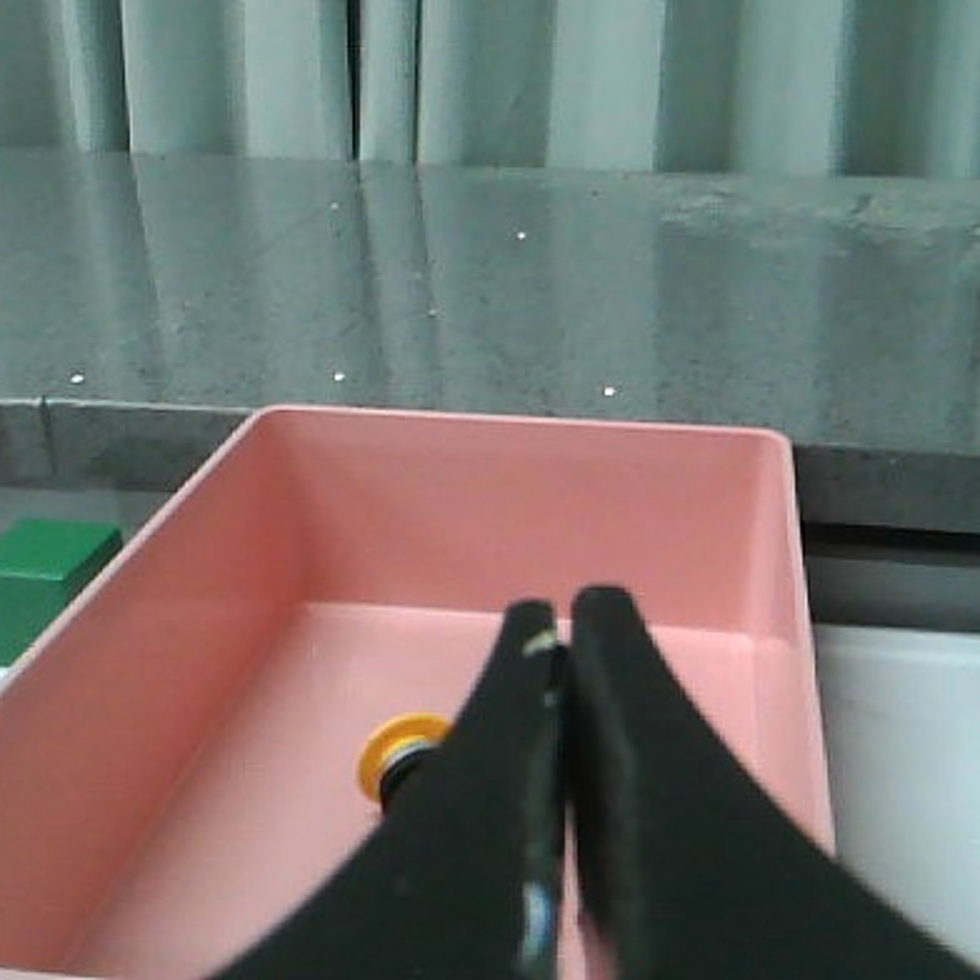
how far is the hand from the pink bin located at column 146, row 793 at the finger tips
0.380 metres
